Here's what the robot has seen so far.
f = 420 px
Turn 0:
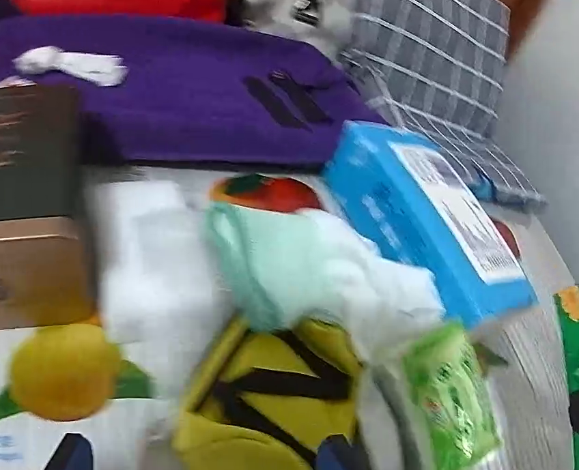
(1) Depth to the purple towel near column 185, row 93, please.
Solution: 343mm.
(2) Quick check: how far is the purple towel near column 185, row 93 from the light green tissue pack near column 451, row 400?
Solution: 305mm.
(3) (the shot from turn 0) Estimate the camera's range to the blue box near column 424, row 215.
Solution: 245mm.
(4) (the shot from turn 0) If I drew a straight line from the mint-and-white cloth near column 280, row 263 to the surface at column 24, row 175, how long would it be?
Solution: 114mm.
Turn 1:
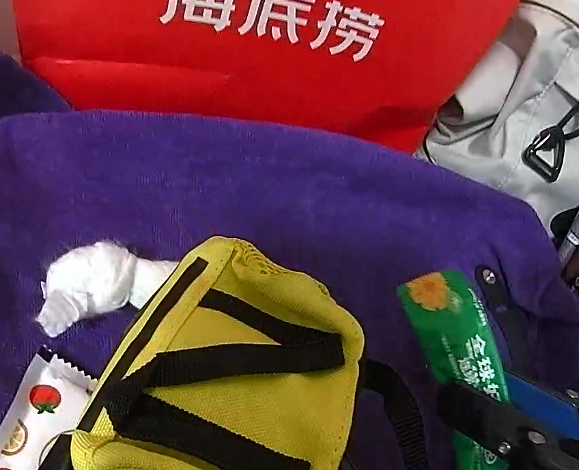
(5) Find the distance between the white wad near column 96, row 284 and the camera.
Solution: 140mm.
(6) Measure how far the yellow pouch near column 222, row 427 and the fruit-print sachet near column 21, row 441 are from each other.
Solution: 71mm.
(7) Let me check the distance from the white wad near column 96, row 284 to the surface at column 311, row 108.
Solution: 138mm.
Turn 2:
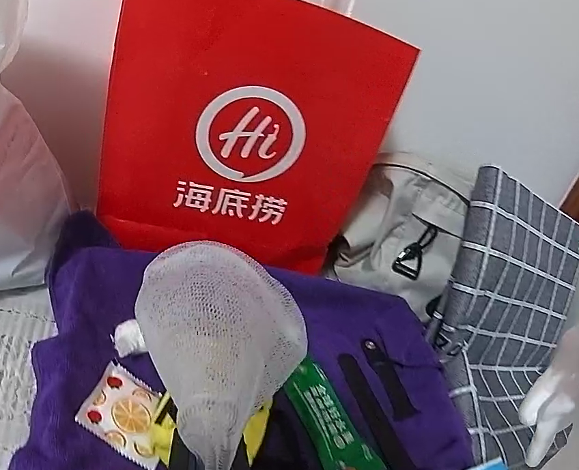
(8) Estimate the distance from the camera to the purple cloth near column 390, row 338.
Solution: 420mm.
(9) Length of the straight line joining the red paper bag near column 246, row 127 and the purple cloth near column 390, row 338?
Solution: 252mm.
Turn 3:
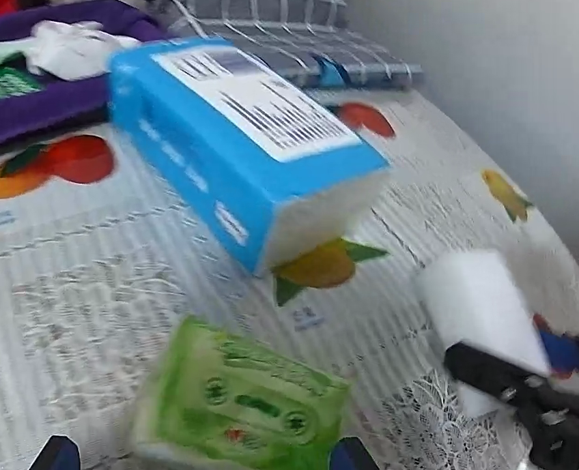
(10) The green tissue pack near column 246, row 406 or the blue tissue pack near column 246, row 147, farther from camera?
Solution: The blue tissue pack.
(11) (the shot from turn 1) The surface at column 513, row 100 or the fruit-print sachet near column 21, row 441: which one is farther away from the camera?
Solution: The surface at column 513, row 100.
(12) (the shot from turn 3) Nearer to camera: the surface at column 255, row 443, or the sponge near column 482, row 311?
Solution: The surface at column 255, row 443.
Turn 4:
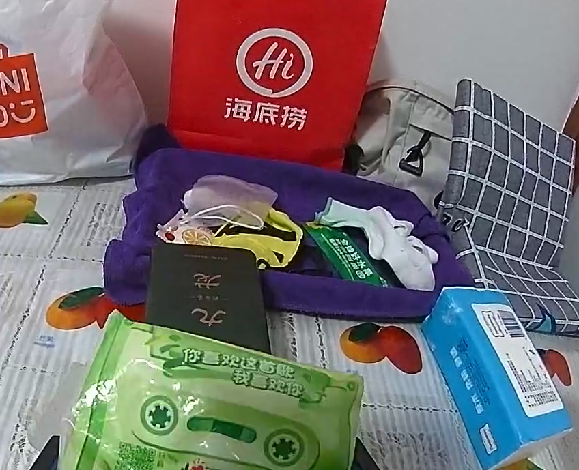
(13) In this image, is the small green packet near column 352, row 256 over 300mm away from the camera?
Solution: Yes.
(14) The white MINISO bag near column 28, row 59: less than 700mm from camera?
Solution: Yes.
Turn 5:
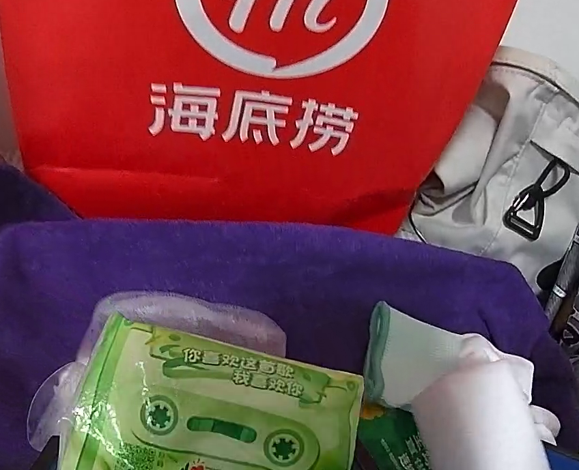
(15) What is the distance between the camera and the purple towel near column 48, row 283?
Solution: 165mm.
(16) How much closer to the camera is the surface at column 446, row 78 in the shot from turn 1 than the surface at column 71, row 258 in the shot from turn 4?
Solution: 137mm.
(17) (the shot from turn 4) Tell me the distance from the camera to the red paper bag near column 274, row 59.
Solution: 454mm.
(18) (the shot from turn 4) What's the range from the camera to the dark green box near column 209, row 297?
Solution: 265mm.
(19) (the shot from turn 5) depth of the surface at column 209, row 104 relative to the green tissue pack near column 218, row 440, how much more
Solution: 91mm.
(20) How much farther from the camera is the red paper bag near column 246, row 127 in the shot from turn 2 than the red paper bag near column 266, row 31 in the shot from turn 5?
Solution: 162mm.
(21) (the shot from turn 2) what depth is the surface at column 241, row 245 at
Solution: 391mm.
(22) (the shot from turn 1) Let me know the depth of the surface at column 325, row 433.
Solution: 100mm.
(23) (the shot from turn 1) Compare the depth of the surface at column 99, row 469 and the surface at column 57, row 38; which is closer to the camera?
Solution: The surface at column 99, row 469.
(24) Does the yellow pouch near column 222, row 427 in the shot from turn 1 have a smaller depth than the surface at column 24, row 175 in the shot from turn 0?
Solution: Yes.
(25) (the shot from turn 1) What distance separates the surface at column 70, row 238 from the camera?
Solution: 152mm.
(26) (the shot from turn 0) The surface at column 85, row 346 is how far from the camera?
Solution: 170mm.
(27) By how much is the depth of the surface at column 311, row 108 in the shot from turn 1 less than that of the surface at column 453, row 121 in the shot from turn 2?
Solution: 298mm.
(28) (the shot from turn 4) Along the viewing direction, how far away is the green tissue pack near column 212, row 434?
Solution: 89mm.
